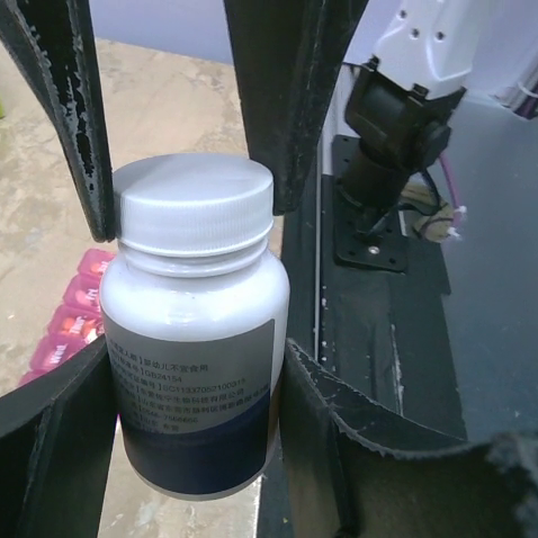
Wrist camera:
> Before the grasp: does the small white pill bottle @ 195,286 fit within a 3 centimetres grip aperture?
no
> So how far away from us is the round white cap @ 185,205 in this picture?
Roughly 8.9 centimetres.
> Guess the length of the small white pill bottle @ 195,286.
Probably 9.7 centimetres.
